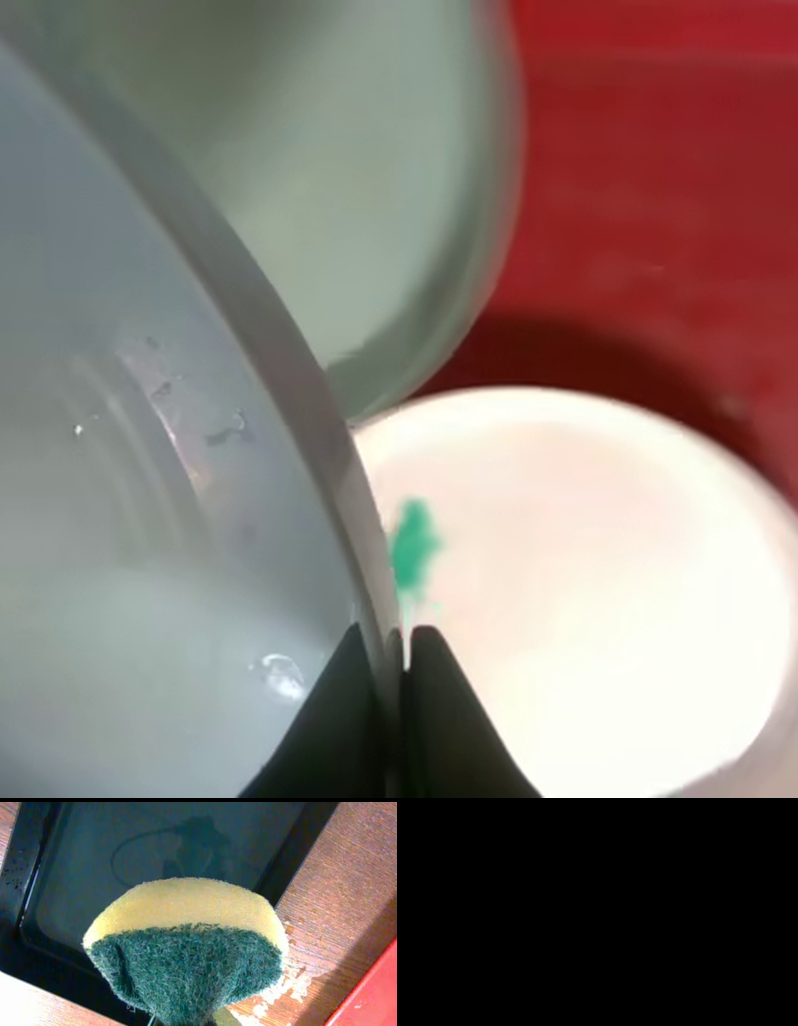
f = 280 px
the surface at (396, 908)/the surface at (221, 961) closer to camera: surface at (221, 961)
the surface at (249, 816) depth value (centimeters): 21
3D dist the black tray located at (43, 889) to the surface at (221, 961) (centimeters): 21
